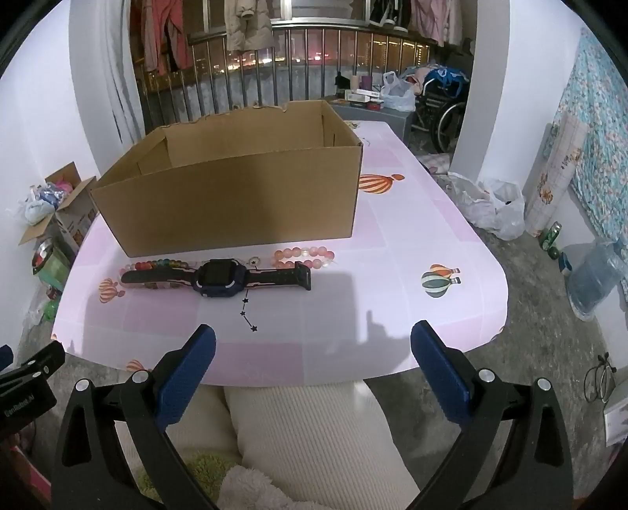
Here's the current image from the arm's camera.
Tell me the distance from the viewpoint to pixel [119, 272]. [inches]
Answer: 9.7 inches
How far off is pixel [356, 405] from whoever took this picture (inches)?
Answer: 7.4 inches
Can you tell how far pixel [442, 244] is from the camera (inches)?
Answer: 10.5 inches
